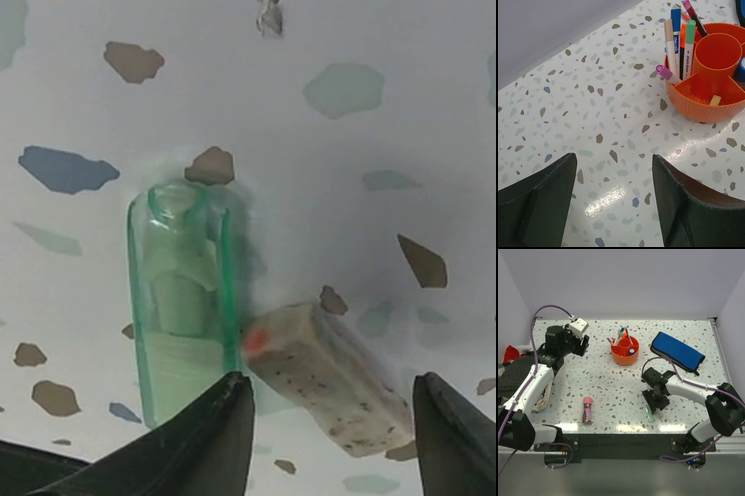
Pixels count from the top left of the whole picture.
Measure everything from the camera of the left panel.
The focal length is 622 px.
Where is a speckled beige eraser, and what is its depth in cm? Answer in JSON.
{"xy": [327, 376], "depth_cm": 15.5}
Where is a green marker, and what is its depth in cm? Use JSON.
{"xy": [179, 300], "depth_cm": 13.6}
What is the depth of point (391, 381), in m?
0.172
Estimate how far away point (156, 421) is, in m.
0.165
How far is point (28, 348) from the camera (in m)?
0.171
